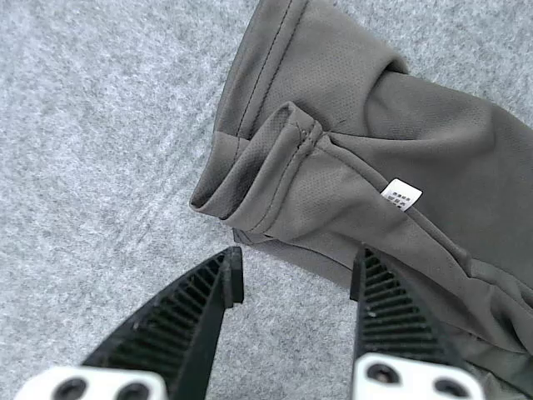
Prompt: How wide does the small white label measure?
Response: 11 millimeters

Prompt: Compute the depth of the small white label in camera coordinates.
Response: 184 millimeters

